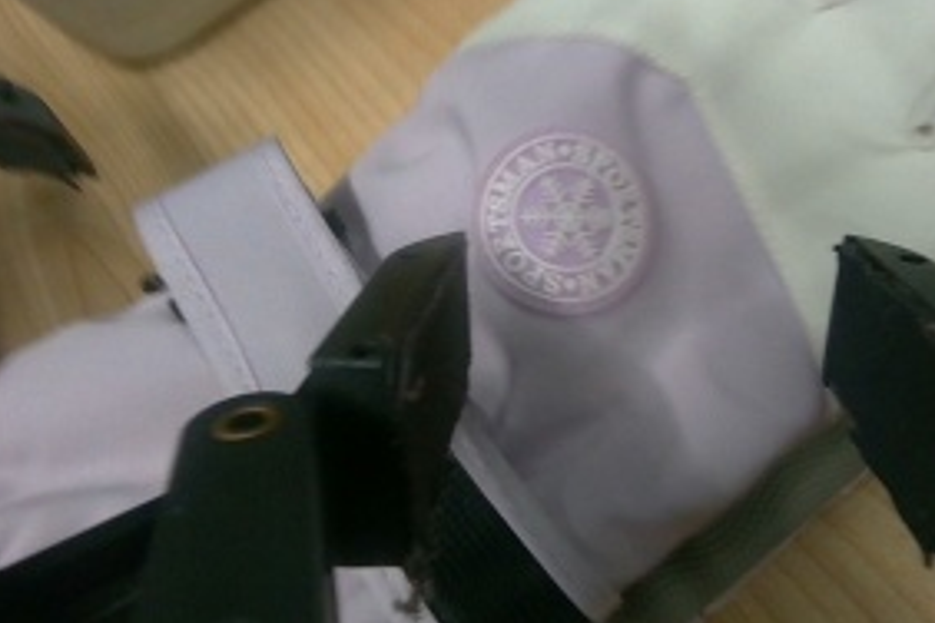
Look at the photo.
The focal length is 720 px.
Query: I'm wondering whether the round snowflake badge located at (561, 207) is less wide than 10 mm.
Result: No
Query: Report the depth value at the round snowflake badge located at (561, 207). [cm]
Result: I'd say 11.5 cm.
